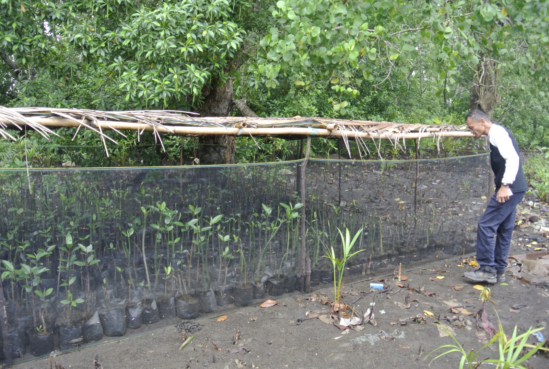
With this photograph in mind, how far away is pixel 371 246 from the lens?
4246 millimetres

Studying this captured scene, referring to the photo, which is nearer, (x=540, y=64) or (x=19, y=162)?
(x=19, y=162)

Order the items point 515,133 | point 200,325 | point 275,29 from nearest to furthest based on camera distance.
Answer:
point 200,325
point 275,29
point 515,133

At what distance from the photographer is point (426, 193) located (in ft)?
15.2

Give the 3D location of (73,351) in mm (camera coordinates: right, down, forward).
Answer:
(-1393, 1162, 2785)

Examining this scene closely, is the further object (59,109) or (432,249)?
(432,249)

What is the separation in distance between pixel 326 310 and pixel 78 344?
6.35ft

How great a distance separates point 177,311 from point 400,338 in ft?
5.69

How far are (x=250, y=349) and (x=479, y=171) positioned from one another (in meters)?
3.77

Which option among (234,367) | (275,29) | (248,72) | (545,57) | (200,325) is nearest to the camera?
(234,367)

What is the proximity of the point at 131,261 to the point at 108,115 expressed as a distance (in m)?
1.10

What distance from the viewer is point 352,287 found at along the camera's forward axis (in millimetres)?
3969

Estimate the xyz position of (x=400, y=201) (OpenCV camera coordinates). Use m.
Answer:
(1.40, 0.19, 4.46)

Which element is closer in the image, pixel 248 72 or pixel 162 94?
pixel 162 94

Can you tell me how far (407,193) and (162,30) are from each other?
3249mm

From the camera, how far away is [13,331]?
2.64m

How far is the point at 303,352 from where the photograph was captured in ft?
9.34

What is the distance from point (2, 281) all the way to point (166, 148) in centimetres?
466

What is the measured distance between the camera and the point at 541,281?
4105 millimetres

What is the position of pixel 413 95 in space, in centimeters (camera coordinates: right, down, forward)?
(458, -293, 1323)

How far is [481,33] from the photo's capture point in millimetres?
4816

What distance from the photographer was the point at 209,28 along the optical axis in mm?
4398

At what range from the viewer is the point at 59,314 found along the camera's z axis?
279cm
